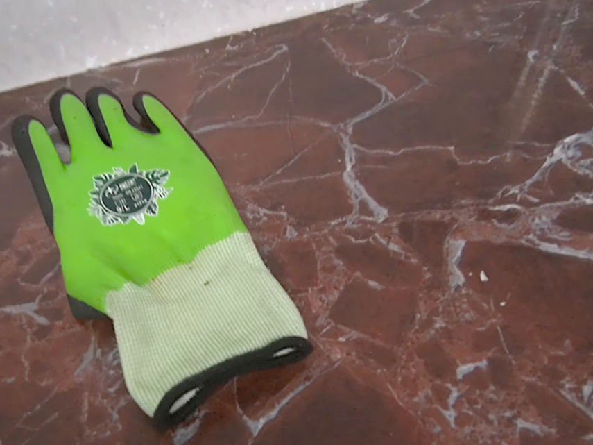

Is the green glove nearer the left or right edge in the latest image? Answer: left
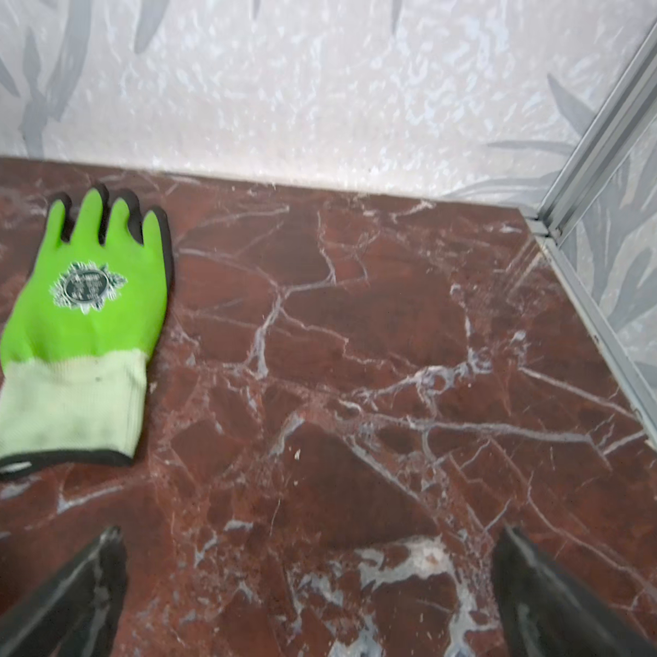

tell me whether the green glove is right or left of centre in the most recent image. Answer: left
